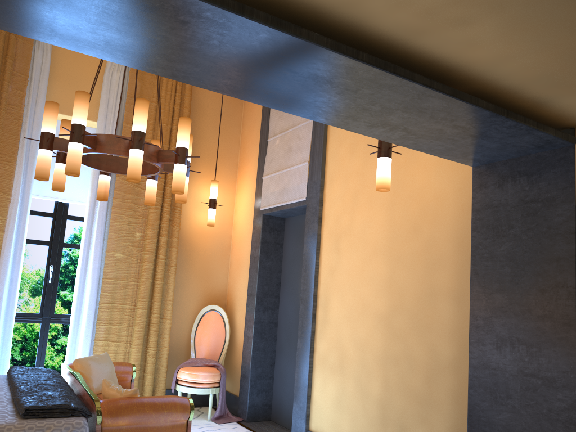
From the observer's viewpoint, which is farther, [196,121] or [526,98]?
[196,121]

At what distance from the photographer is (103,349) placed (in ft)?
16.6

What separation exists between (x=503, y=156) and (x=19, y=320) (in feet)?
15.5

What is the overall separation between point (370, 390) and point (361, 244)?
110cm

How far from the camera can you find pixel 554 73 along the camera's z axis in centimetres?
187

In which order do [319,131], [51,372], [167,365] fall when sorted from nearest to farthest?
[51,372] → [319,131] → [167,365]

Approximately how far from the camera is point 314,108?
84.1 inches

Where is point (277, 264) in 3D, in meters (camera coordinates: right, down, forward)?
(-0.11, 0.41, 5.43)

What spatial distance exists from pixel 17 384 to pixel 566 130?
3568 mm

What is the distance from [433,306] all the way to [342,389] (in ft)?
3.75

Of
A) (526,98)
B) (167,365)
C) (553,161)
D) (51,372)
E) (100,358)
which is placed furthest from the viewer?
(167,365)

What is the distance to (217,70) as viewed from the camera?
6.03 ft

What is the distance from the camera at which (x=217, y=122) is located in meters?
6.08

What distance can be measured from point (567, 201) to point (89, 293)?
432cm

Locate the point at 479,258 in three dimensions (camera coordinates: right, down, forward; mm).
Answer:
(1049, 175, 2730)

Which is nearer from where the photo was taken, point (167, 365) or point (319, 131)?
point (319, 131)

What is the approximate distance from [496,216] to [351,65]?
55.1 inches

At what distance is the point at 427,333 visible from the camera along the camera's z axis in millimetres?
3263

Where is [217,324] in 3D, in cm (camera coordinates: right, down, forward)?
(-79, 110, 560)

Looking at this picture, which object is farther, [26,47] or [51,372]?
[26,47]

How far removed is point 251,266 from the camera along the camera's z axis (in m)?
5.45

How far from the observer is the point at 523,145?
95.4 inches

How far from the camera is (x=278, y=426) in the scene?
16.5 ft
